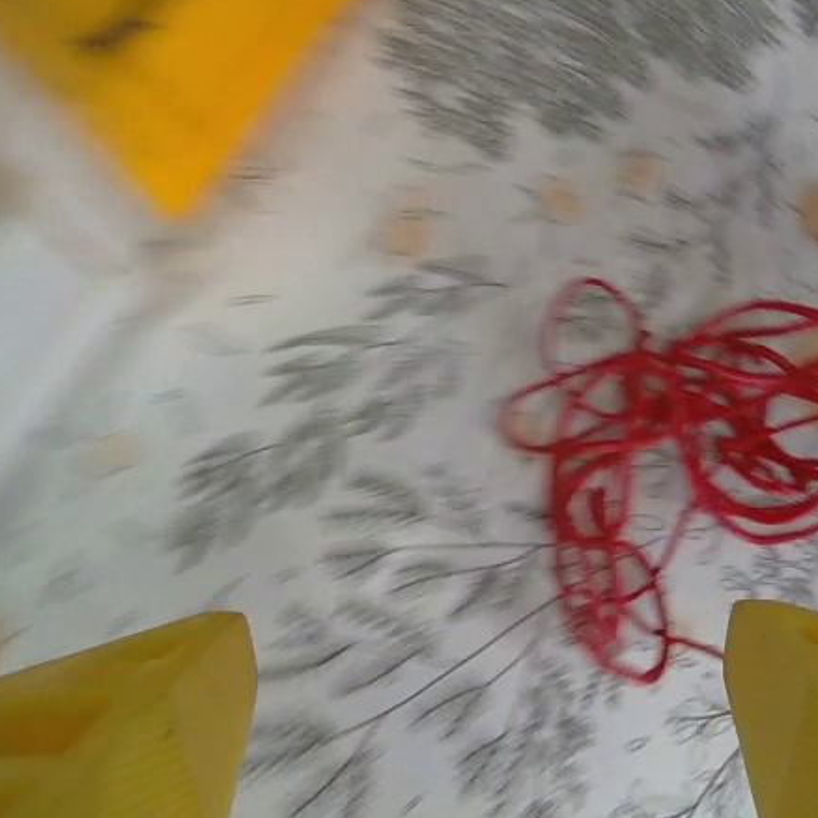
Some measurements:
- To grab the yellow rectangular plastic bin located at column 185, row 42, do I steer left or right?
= left
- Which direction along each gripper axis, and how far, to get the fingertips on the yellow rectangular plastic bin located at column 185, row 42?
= 2.3 inches to the left, then 2.7 inches up, then 3.4 inches forward
